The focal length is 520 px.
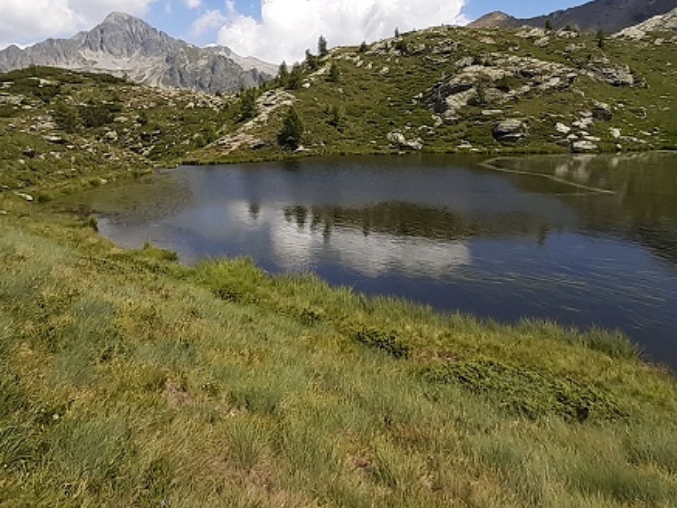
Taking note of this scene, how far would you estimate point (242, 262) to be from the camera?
35766 millimetres

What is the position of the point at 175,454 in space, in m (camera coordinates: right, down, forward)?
(-2.79, 3.33, 9.29)

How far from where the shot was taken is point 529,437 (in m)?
14.3

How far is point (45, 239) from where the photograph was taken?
35.1 metres

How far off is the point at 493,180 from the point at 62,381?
7554 cm

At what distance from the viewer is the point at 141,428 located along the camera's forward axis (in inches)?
392

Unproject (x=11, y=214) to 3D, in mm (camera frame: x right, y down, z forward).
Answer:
(-29514, -3651, 45410)

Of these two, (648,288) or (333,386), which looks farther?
(648,288)

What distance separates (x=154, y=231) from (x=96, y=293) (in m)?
31.2

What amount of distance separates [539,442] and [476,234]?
34711 millimetres

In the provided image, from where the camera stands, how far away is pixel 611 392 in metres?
20.7

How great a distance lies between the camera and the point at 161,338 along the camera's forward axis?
643 inches

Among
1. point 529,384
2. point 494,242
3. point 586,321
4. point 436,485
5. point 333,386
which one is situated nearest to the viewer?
point 436,485

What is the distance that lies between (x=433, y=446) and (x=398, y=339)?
11.9m

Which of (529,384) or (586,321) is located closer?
(529,384)

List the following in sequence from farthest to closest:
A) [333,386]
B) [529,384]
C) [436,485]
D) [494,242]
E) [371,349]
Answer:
[494,242]
[371,349]
[529,384]
[333,386]
[436,485]

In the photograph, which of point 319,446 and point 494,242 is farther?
point 494,242

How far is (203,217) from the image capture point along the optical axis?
184 ft

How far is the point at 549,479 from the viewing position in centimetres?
1143

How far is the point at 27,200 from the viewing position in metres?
56.5

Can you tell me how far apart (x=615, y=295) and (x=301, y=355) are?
23.2 metres

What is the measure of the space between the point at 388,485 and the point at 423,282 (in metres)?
25.7

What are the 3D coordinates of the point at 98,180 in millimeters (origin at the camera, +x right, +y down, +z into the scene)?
(-35985, -11152, 75326)
